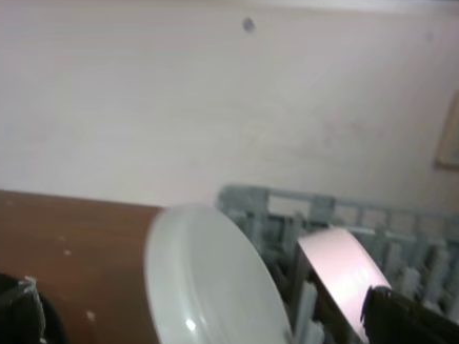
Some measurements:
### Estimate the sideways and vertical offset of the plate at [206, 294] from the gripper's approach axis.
right: 0.2 centimetres, then down: 8.8 centimetres

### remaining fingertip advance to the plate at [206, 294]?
~9.6 centimetres

